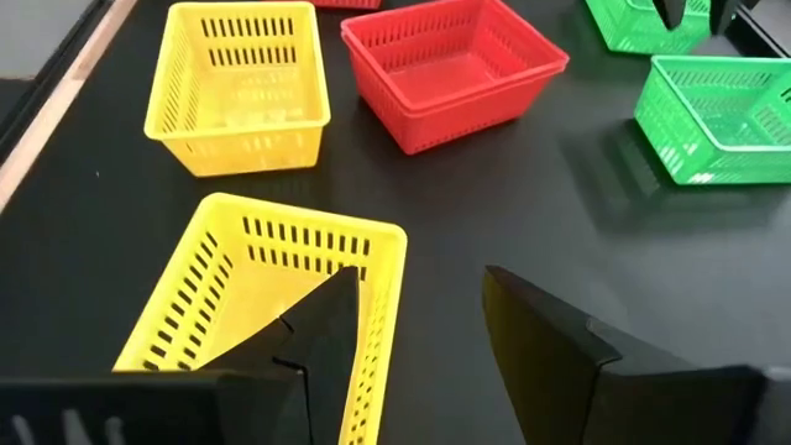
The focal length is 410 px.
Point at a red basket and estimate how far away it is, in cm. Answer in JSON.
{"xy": [454, 62], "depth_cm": 39.3}
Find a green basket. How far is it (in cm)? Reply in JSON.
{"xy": [712, 113], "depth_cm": 39.0}
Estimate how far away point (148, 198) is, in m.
0.278
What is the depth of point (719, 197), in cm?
33.3
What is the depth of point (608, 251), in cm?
29.1
